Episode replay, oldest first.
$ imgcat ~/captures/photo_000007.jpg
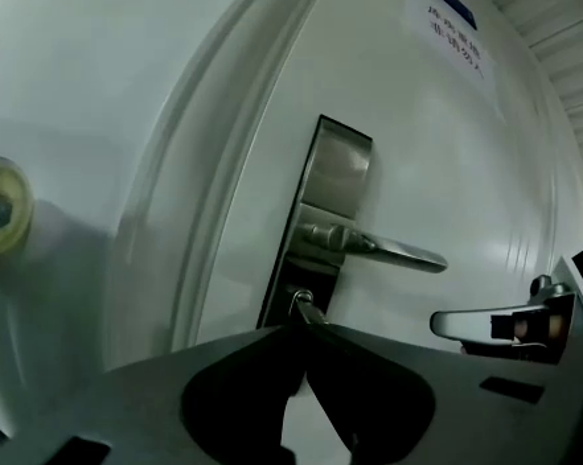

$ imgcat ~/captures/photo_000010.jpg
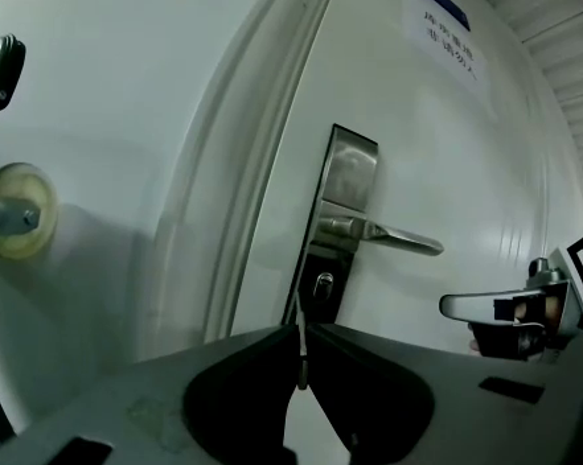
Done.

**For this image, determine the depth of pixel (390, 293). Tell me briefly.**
Looks like 0.271 metres.

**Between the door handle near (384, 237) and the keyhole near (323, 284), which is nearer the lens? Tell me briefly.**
Closer: the door handle

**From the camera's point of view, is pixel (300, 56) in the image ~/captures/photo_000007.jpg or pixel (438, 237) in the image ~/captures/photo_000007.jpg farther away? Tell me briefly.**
Pixel (438, 237) in the image ~/captures/photo_000007.jpg is further away.

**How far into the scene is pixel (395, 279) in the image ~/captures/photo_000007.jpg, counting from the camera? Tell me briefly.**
Pixel (395, 279) in the image ~/captures/photo_000007.jpg sits about 0.233 metres away.

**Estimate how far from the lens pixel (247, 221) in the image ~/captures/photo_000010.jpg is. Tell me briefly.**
Roughly 0.227 metres from the viewpoint.

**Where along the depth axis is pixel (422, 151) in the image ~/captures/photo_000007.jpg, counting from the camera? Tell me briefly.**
It's 0.233 metres away.

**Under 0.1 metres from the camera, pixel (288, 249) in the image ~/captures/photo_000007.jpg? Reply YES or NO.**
NO.

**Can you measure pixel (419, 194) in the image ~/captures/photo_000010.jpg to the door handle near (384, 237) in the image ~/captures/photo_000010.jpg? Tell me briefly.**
Approximately 0.151 metres.

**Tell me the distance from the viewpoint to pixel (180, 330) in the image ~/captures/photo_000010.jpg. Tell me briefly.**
It's 0.220 metres away.

